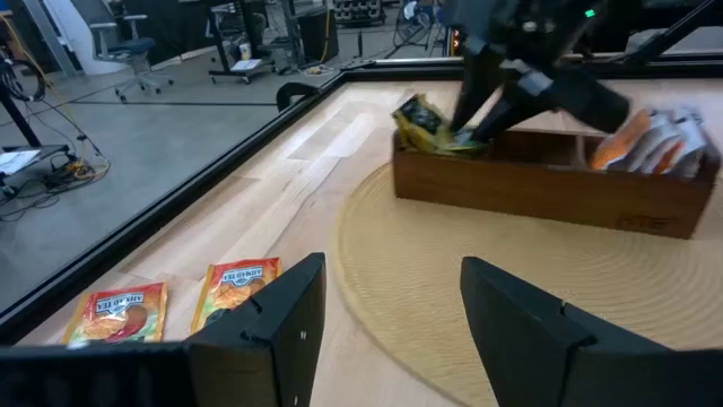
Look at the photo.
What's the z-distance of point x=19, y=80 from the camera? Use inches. Point x=19, y=80 sits about 112.9 inches away.
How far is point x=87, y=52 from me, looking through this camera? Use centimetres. The depth is 446.2 centimetres.
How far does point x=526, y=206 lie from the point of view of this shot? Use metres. Estimated at 0.317 metres.
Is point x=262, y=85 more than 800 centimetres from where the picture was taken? no
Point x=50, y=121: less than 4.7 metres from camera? yes
